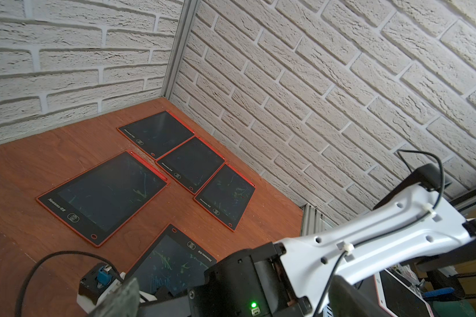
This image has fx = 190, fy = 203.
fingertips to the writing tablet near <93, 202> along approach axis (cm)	27
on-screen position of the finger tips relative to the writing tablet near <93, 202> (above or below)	below
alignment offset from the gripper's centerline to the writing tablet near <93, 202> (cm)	29 to the left and 14 down
